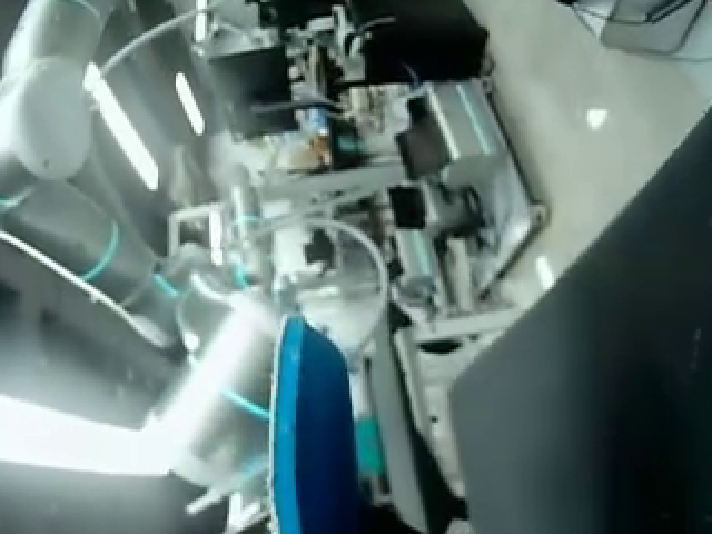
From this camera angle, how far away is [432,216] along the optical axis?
2287 millimetres

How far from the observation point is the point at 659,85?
3.045 feet

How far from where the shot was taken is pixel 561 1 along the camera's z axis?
73.4 cm

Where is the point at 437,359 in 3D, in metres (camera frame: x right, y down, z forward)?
(0.233, 0.259, 1.311)

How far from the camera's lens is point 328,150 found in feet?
7.952

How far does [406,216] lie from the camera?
2.411m

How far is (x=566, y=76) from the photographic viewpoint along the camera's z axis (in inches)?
53.08

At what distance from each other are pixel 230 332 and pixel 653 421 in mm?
331

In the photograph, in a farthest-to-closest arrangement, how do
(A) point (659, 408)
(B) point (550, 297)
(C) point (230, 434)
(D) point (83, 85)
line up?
1. (D) point (83, 85)
2. (C) point (230, 434)
3. (B) point (550, 297)
4. (A) point (659, 408)

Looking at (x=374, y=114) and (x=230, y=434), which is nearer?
(x=230, y=434)

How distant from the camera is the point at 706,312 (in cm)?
15.3

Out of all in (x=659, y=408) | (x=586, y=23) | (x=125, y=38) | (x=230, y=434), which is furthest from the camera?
(x=125, y=38)

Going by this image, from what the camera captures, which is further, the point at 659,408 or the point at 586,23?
the point at 586,23

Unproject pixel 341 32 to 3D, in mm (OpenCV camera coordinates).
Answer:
(-51, -1100, 2001)

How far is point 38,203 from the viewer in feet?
1.385

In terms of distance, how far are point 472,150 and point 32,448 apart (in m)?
2.324

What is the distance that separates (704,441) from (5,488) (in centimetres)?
319.0

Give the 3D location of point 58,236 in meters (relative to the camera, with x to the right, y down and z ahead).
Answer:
(-0.329, -0.045, 0.452)

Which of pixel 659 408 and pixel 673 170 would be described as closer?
pixel 673 170

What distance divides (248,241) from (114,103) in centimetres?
261.3

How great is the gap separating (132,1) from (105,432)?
4.948 m

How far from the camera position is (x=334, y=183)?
215.1 centimetres

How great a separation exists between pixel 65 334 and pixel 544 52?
11.074 ft
